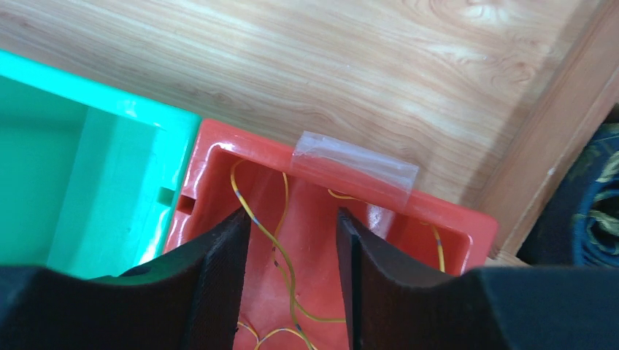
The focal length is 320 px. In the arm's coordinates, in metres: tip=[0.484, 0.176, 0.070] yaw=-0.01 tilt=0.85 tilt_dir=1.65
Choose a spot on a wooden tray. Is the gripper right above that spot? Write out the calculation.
Wooden tray: pixel (467, 87)
Spot straight below the gripper: (304, 202)
Error right in the picture ≈ 0.097 m
Error up in the picture ≈ 0.070 m
Picture right, in the arm's axes = (cos(yaw), sin(yaw)) = (cos(-0.01), sin(-0.01)) = (1.000, -0.010)
Picture up, in the arm's axes = (-sin(yaw), cos(yaw)) = (0.010, 1.000)
Move = error right × picture right + error up × picture up = 0.097 × (1.000, -0.010) + 0.070 × (0.010, 1.000) = (0.098, 0.069) m
New position = tip + move = (0.484, 0.176) + (0.098, 0.069) = (0.582, 0.245) m
Distance to move = √(0.098² + 0.069²) = 0.120 m
Lined up (within 0.02 m)? 0.120 ≥ 0.02, so no
